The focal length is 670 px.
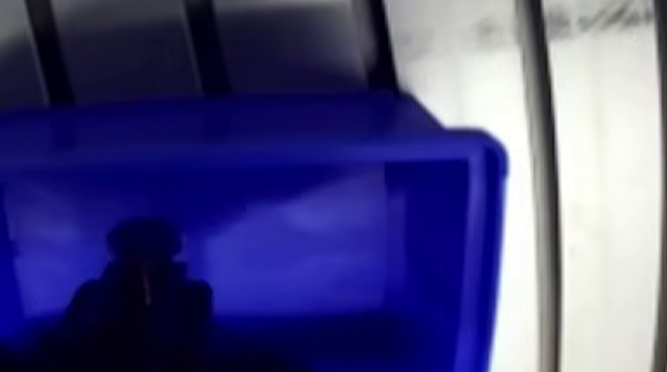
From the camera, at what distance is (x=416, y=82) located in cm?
20.2

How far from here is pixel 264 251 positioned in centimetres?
21.4

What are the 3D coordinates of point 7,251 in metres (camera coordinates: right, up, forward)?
(-0.111, -0.022, 0.206)

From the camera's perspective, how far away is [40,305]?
0.215 m

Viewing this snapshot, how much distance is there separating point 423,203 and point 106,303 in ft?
0.304

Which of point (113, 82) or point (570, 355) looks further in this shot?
point (570, 355)

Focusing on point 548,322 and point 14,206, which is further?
point 548,322

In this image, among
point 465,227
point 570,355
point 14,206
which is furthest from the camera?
point 570,355

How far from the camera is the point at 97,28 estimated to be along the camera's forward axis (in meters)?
0.192

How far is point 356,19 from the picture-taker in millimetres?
196

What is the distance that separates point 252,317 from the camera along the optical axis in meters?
0.221

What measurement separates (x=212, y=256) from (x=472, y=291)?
0.320 feet

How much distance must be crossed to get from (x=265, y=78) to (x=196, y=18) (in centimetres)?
2.9

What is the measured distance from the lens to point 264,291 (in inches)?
8.59

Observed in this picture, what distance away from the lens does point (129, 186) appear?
0.205m

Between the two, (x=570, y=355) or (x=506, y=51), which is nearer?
(x=506, y=51)

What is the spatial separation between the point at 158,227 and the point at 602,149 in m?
0.145

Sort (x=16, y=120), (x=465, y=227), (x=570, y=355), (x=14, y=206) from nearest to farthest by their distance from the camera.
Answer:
(x=465, y=227) → (x=16, y=120) → (x=14, y=206) → (x=570, y=355)

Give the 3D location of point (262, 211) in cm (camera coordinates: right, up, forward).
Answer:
(-2.3, -0.8, 21.0)

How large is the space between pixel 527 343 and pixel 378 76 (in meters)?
0.110

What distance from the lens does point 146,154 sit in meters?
0.132

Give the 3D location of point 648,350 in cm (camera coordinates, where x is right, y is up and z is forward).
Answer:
(12.6, -6.3, 23.6)
